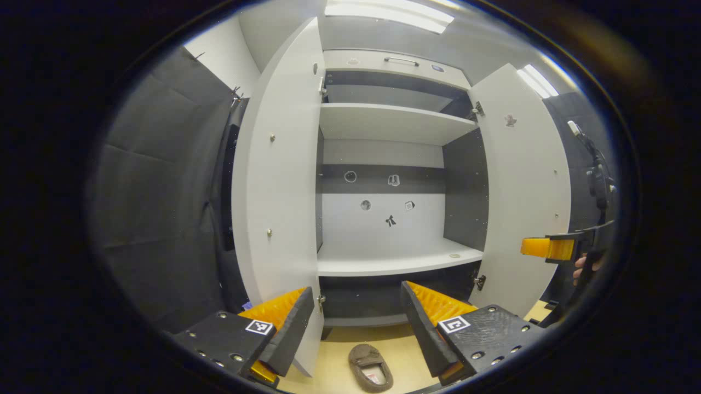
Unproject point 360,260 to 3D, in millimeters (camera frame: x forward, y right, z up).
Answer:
(436, 24, -187)

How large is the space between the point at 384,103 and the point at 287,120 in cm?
52.8

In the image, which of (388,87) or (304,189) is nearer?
(304,189)

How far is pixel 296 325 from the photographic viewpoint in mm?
90

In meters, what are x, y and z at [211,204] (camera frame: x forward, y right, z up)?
(0.753, -0.786, -0.036)

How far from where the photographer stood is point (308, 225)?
0.308 meters

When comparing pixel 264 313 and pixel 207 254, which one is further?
pixel 207 254

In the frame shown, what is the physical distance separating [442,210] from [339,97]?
2.035ft

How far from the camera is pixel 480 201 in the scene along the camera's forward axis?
1.378ft

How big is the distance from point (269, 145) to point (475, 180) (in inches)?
21.61

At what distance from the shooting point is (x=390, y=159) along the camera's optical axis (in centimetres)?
60.3

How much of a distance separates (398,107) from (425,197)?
38.1 cm

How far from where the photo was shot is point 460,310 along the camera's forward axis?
7.7cm

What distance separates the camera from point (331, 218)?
58.6 cm

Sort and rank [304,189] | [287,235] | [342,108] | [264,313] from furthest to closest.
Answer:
1. [342,108]
2. [304,189]
3. [287,235]
4. [264,313]

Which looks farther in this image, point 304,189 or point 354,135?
point 354,135

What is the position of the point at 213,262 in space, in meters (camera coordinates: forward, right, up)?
(0.675, -0.756, -0.401)

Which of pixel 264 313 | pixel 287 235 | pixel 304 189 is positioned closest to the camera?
pixel 264 313

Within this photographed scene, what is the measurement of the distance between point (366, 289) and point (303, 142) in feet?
2.007

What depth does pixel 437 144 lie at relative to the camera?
0.603m

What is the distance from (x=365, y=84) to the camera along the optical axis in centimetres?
45.0

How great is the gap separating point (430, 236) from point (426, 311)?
0.585 meters

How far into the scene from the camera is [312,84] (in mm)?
263
